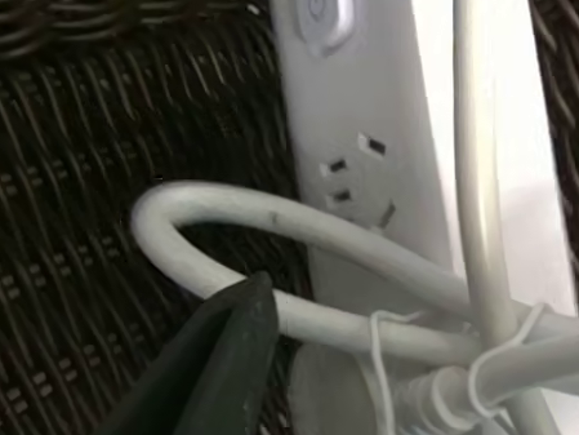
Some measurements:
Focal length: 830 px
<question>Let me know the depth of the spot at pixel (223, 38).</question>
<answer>23.8cm</answer>
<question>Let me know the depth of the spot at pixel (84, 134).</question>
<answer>21.7cm</answer>
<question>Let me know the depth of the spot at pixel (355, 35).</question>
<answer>16.8cm</answer>
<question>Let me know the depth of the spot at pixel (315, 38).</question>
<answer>17.9cm</answer>
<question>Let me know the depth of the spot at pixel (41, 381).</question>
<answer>20.0cm</answer>
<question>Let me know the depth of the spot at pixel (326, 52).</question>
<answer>17.7cm</answer>
